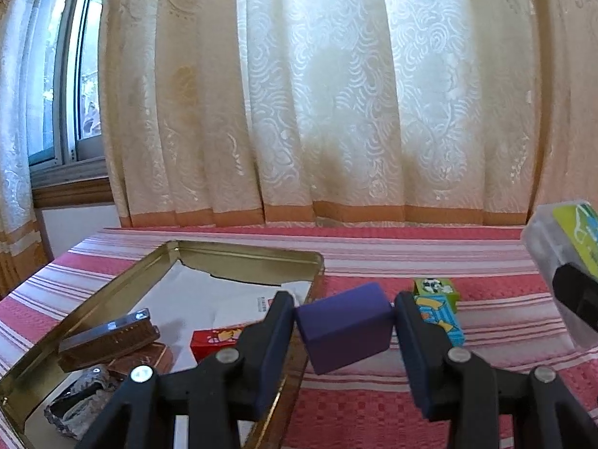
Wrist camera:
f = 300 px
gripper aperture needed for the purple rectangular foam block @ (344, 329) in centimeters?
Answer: Around 3.6 cm.
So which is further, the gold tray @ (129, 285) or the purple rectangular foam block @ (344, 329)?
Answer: The gold tray.
